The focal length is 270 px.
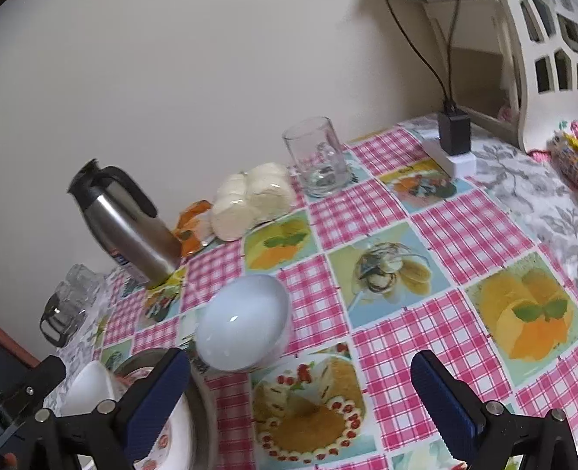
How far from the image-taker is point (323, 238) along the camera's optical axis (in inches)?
14.29

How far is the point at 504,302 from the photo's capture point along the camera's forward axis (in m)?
0.191

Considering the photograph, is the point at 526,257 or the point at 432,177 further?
the point at 432,177

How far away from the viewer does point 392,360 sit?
21.0cm

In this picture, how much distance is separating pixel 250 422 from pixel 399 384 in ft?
0.501

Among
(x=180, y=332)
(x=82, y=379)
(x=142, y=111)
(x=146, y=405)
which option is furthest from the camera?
(x=142, y=111)

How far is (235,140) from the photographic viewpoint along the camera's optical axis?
554mm

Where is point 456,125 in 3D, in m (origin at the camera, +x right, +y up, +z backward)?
(0.230, 0.164, -0.299)

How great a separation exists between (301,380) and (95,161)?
47.0cm

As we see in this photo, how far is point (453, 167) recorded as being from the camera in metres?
0.334

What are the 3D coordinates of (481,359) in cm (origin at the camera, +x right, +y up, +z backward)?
(16.9, -10.3, -16.9)

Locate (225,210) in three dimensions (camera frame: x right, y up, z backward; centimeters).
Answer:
(-10.2, 4.0, -42.0)

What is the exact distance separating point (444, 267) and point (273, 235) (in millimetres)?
256

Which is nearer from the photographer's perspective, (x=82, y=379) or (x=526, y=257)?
(x=82, y=379)

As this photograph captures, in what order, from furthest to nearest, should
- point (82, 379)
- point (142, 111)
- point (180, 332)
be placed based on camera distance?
point (142, 111)
point (180, 332)
point (82, 379)

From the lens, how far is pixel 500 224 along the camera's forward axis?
25.2 centimetres

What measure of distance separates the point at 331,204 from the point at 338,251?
0.353 feet

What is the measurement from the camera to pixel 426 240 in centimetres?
28.8

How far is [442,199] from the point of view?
0.320 metres

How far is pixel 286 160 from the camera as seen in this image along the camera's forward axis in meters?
0.593

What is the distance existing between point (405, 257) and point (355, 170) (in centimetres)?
23.1

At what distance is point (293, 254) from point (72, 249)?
726mm
